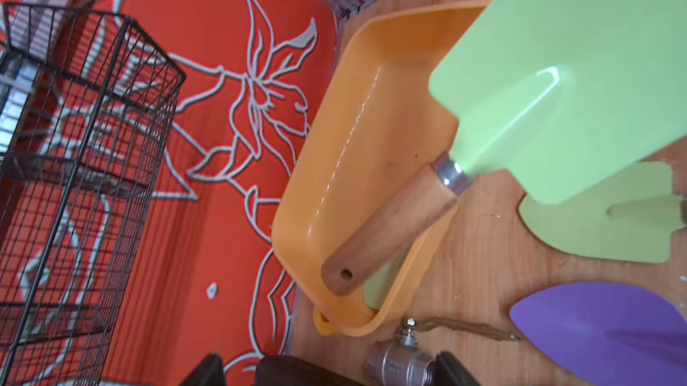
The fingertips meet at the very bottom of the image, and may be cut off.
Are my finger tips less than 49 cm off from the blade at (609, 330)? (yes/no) yes
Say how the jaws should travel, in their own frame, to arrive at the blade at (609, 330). right: 21.0 cm / down: 9.0 cm / forward: 9.1 cm
